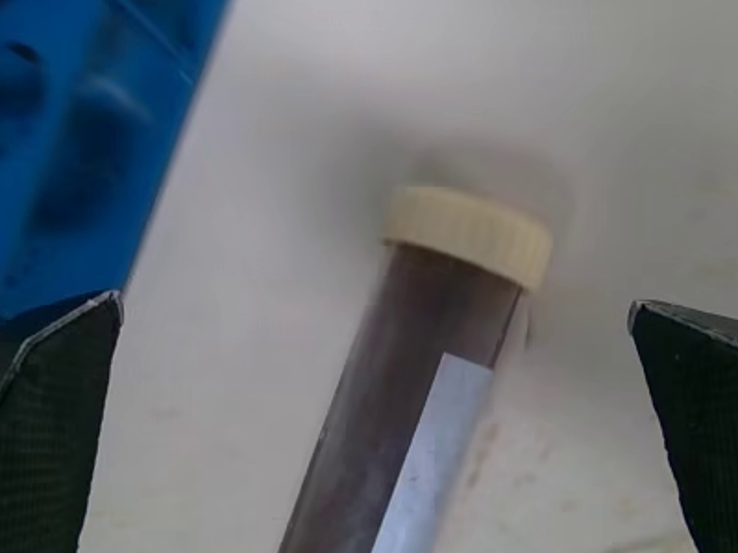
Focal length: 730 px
Input: Depth of the spot at (185, 415) minus depth of the spot at (100, 409) in mm?
Output: 92
Input: Which object has the greater depth, the spot at (269, 80) or the spot at (108, 41)?
Output: spot at (269, 80)
Input: Give an estimate of the distance between the spot at (269, 80) and the spot at (278, 352). Give it in mm.
Output: 73
Input: Checking: how far is the spot at (278, 352) from my camera right now in mm?
Output: 180
Input: In this picture, how far from the camera is the spot at (574, 269) in mm?
Output: 166
Input: I want to know how far the spot at (502, 352) is from the camera. Give it in mm.
Output: 168
Input: what's the real distance the spot at (185, 415) to the spot at (574, 269)
Give it in mm.
Output: 100
